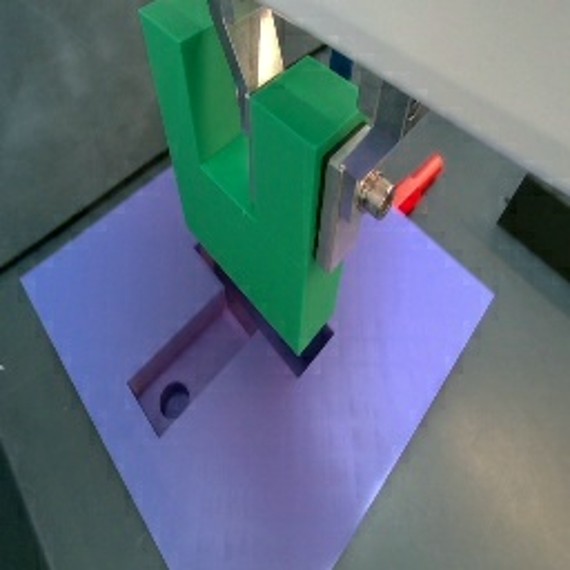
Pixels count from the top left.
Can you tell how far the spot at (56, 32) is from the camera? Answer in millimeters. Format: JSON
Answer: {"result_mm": 301}
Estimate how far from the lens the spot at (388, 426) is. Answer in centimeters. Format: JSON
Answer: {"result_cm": 19.8}
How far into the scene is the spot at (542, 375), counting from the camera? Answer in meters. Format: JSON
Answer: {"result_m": 0.273}
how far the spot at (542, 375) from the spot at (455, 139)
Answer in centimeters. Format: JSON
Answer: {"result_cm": 21.6}
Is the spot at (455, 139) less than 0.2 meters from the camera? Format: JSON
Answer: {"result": false}
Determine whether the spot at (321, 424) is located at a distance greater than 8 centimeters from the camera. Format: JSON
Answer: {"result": true}
